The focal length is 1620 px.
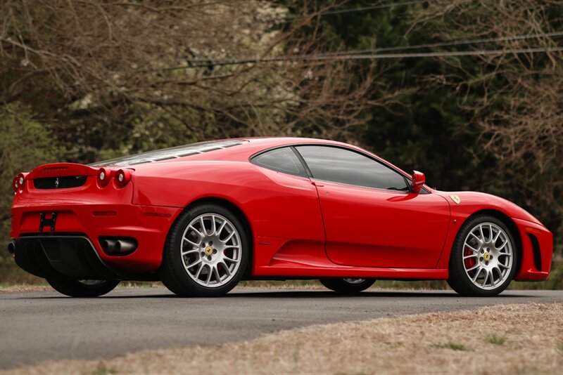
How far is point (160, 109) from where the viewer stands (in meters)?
37.7

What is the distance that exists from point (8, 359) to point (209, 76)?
1205 inches

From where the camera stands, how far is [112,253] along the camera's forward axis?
12.8 m

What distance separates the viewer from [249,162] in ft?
45.9

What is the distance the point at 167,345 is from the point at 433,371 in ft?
5.49

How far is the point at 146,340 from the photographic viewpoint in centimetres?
905

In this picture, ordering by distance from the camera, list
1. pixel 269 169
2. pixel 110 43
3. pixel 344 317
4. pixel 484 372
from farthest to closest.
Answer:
pixel 110 43
pixel 269 169
pixel 344 317
pixel 484 372

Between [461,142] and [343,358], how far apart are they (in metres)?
47.3

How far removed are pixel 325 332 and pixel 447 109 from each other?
144ft

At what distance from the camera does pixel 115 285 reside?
1564cm

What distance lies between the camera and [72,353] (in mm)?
8355

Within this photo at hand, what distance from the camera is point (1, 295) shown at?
1595 cm

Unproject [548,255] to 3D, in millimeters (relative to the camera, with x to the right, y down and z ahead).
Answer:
(2753, 700, 16697)

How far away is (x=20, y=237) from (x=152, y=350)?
5.56 m

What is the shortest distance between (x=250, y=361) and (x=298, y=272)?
19.0 ft

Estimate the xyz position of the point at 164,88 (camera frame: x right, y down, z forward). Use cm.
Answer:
(-262, -221, 3622)

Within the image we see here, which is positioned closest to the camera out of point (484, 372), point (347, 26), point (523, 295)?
point (484, 372)

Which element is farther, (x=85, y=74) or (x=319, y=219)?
(x=85, y=74)

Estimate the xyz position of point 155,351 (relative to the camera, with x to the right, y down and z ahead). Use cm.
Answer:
(-65, 85, 837)

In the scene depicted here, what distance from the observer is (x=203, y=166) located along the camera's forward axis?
1340cm

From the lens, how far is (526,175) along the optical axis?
46.8 meters

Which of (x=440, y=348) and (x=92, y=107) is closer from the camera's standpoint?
(x=440, y=348)

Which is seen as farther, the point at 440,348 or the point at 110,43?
the point at 110,43
